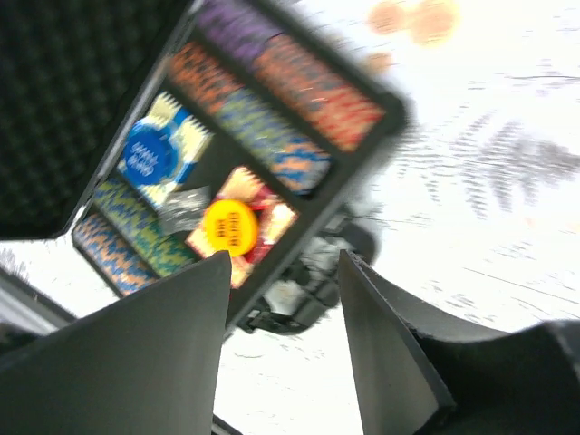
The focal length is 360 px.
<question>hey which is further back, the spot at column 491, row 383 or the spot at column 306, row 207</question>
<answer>The spot at column 306, row 207.</answer>
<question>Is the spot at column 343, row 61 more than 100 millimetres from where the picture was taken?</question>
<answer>Yes.</answer>
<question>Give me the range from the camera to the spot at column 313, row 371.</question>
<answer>About 370 millimetres.</answer>
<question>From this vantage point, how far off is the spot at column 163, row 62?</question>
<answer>About 324 millimetres.</answer>
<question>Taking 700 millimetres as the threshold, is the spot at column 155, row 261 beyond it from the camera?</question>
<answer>No.</answer>
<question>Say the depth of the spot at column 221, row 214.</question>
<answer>About 298 millimetres.</answer>
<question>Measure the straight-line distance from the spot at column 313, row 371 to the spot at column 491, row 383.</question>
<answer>About 351 millimetres.</answer>
